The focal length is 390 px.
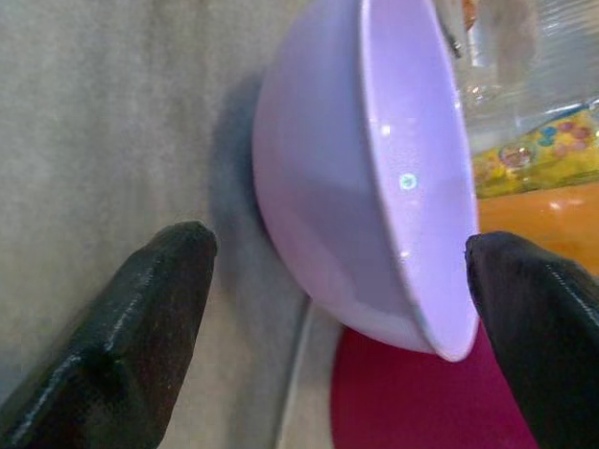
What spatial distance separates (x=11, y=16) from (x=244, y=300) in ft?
0.308

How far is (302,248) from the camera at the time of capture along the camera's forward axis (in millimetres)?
110

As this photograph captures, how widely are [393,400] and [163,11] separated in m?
0.167

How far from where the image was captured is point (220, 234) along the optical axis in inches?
4.82

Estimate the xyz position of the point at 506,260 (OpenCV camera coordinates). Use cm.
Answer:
(4.3, 0.8, 8.1)

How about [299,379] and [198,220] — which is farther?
[299,379]

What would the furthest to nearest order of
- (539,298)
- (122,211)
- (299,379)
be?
1. (299,379)
2. (122,211)
3. (539,298)

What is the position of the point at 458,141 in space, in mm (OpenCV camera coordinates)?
(82, -43, 199)

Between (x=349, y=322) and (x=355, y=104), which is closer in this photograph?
(x=355, y=104)

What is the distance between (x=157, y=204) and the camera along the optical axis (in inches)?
4.07

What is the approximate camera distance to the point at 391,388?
166 millimetres

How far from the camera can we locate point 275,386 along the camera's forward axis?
13.9 centimetres

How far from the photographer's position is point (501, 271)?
0.083 metres

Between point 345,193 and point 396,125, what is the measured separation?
11.1 cm

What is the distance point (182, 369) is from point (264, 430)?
66 millimetres

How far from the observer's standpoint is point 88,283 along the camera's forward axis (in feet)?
0.274

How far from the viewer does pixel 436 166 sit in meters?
0.200

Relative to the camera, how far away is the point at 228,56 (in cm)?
13.6

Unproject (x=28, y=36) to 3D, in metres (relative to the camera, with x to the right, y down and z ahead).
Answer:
(-0.057, -0.039, 0.080)

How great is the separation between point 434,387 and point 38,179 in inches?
6.00

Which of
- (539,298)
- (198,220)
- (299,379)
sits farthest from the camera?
(299,379)

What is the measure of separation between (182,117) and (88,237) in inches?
1.85

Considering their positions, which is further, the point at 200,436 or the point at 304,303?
the point at 304,303
